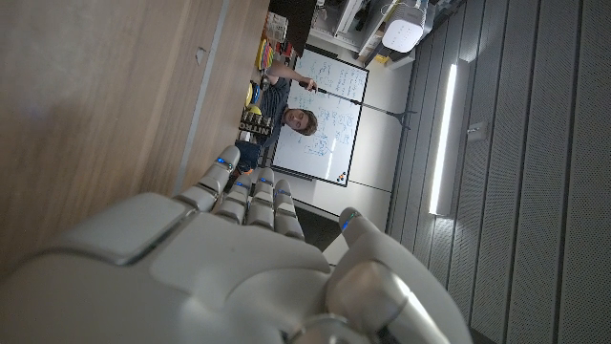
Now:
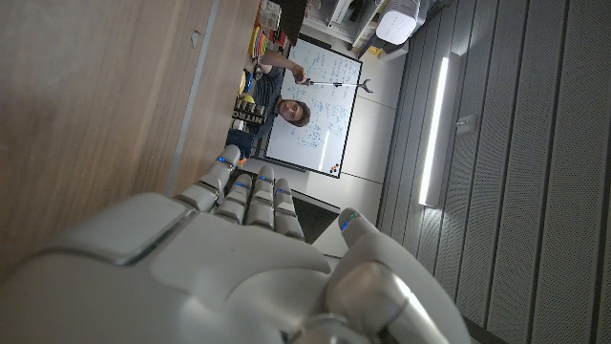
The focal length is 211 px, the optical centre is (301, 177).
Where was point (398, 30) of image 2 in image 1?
[405, 38]
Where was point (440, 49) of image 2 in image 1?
[448, 56]
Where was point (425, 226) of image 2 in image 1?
[436, 237]
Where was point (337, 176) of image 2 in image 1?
[344, 184]
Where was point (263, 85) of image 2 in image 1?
[270, 96]
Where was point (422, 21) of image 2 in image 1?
[429, 29]
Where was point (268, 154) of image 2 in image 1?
[275, 163]
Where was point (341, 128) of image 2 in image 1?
[348, 136]
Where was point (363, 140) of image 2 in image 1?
[370, 148]
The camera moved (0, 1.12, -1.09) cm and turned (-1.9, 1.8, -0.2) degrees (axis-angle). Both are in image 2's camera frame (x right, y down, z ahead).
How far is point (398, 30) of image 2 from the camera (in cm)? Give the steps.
In image 1: (405, 38)
Lens distortion: small, but non-square pixels can throw off triangulation
Depth ≈ 187.0 cm
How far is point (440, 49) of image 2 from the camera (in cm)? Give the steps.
In image 1: (448, 56)
Lens distortion: small, but non-square pixels can throw off triangulation
Depth ≈ 205.3 cm
